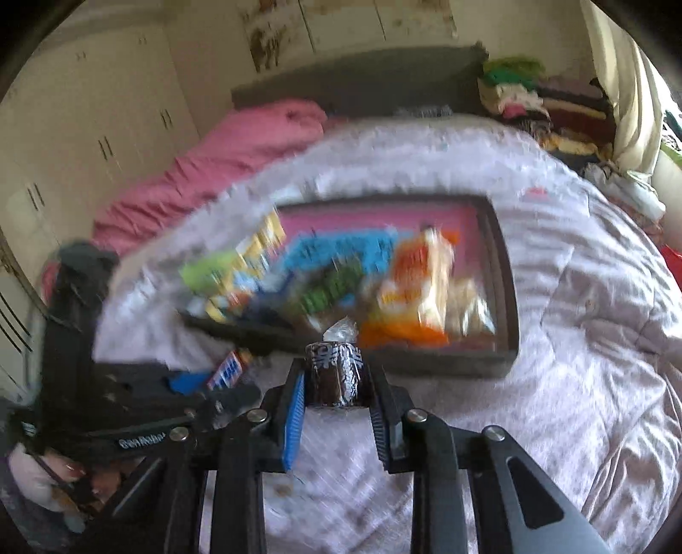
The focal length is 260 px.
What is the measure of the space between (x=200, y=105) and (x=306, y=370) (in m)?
3.128

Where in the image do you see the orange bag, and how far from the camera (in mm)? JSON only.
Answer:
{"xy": [418, 281], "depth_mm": 147}

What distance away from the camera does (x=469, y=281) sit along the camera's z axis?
17.0 cm

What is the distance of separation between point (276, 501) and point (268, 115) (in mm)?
945

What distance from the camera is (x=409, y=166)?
494 millimetres

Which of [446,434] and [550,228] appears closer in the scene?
[446,434]

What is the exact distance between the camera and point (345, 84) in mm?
1520

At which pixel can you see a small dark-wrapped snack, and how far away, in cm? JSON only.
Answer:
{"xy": [335, 375], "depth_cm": 10.8}

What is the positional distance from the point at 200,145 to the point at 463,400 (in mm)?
894

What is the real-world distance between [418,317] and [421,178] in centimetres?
39.4

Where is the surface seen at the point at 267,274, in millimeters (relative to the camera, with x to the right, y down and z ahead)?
(-67, -23, 242)

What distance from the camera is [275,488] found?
12.9cm

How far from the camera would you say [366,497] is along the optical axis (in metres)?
0.116

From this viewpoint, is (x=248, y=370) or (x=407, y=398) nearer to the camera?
(x=407, y=398)

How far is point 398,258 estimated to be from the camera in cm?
17.4

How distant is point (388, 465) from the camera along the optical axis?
6.3 cm

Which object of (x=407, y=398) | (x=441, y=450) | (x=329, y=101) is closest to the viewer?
(x=441, y=450)

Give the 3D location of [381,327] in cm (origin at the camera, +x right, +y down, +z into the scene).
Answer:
(2.4, 1.6, 14.3)

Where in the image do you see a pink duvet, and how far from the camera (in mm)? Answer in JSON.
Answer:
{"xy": [222, 171], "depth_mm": 681}

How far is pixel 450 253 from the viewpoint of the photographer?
0.172 m
